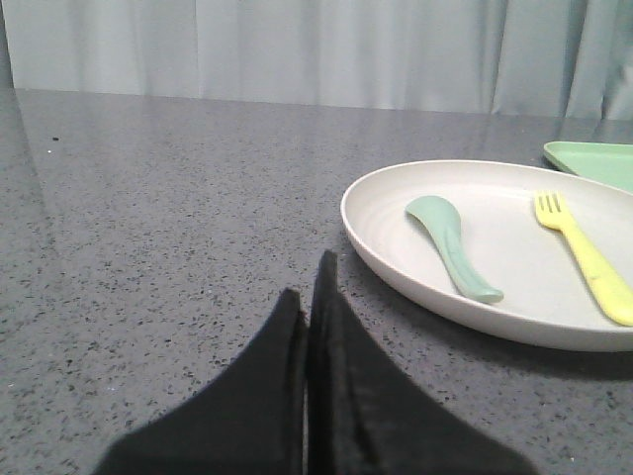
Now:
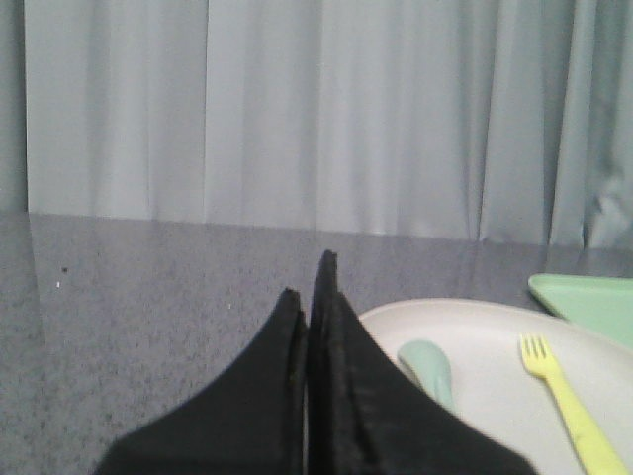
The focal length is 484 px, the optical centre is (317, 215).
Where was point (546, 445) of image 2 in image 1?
[559, 288]
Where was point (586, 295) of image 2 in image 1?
[603, 160]
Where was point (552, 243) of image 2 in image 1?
[568, 115]
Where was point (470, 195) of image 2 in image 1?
[485, 63]
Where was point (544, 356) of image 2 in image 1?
[559, 211]
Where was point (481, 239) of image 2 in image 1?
[493, 113]
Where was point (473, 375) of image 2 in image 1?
[484, 229]
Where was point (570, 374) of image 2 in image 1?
[585, 227]
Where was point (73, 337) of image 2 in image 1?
[68, 197]
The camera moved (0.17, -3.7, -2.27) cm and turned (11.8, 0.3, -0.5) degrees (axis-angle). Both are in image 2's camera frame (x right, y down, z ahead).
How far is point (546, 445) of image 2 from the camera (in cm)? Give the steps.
Same point in image 1: (559, 288)
Lens distortion: small
Corrected for the turn = (559, 288) rotated by (-11.8, -0.3, 0.5) degrees = (568, 397)
Disparity in y = 397 − 445 = -48 px
Pixels from centre = 397 − 215 = 182 px
Depth = (focal length × move down − pixels from centre × move ahead) / disparity = (484 × (-3.7) − 182 × (-2.27)) / (-48) = (-1790.8 − (-413.14)) / (-48) = -1377.66 / (-48) = 28.7 cm
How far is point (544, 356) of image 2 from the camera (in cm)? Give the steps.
Same point in image 1: (559, 211)
Lens distortion: small
Corrected for the turn = (559, 211) rotated by (-11.8, -0.3, 0.5) degrees = (560, 314)
Disparity in y = 314 − 356 = -42 px
Pixels from centre = 314 − 215 = 99 px
Depth = (focal length × move down − pixels from centre × move ahead) / disparity = (484 × (-3.7) − 99 × (-2.27)) / (-42) = (-1790.8 − (-224.73)) / (-42) = -1566.07 / (-42) = 37.3 cm
